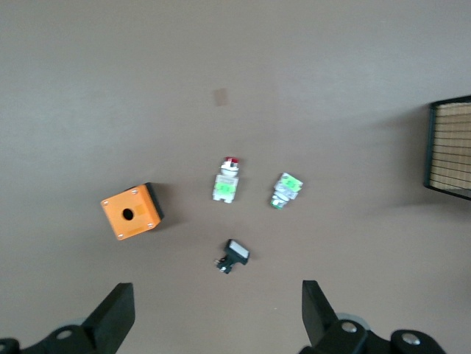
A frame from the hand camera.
> What width must the gripper clear to close on the orange box? Reply in plain English.
Somewhere near 0.088 meters.
> How far off is the orange box from whoever took this picture? Reply in plain English.
Around 0.499 meters.
